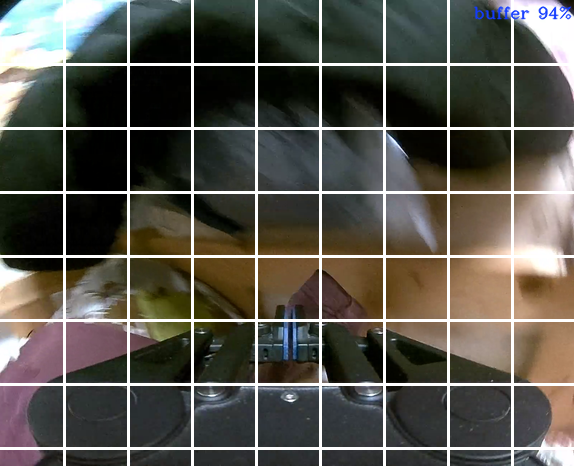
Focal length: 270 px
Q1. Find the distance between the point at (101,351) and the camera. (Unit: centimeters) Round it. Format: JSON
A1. {"result_cm": 22}

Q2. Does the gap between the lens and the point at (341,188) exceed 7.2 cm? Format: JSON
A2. {"result": true}

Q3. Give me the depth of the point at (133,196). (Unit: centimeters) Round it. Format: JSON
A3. {"result_cm": 30}

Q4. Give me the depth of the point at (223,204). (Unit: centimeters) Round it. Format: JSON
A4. {"result_cm": 23}

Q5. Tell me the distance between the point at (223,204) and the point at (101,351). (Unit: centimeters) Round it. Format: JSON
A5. {"result_cm": 22}

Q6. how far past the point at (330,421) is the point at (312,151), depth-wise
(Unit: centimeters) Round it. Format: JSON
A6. {"result_cm": 11}

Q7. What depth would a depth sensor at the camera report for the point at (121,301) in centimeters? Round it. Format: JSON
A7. {"result_cm": 29}

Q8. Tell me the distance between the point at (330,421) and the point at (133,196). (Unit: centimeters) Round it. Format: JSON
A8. {"result_cm": 34}

